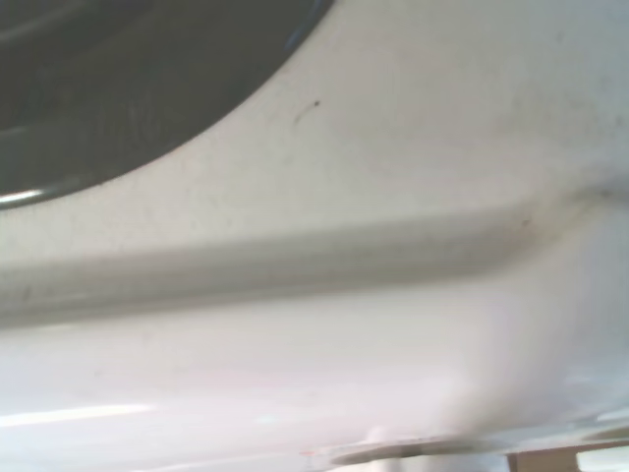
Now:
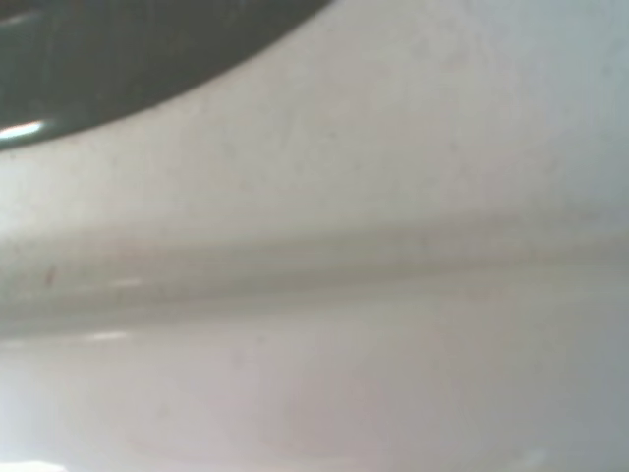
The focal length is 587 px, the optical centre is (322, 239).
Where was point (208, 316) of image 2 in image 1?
[133, 312]
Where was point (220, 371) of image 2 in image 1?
[139, 346]
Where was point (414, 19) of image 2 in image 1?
[267, 135]
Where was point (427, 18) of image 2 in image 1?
[275, 135]
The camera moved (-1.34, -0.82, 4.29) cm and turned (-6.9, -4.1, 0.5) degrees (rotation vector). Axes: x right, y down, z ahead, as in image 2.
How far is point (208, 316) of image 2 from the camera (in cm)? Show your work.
Match in image 1: (133, 312)
Lens distortion: small
With the camera's turn undone = (133, 312) rotated by (6.9, 4.1, -0.5) degrees = (180, 242)
Shift in y = 242 - 316 = -74 px
Pixels from centre = 242 - 239 = 3 px
Depth = (focal length * move down - pixels from centre * move ahead) / shift = (587 * (-0.82) - 3 * 4.29) / (-74) = (-481.34 - 12.87) / (-74) = -494.21 / (-74) = 6.7 cm
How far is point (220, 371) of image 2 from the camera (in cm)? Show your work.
Match in image 1: (139, 346)
Lens distortion: small
With the camera's turn undone = (139, 346) rotated by (6.9, 4.1, -0.5) degrees = (187, 274)
Shift in y = 274 - 371 = -97 px
Pixels from centre = 274 - 239 = 35 px
Depth = (focal length * move down - pixels from centre * move ahead) / shift = (587 * (-0.82) - 35 * 4.29) / (-97) = (-481.34 - 150.15) / (-97) = -631.49 / (-97) = 6.5 cm
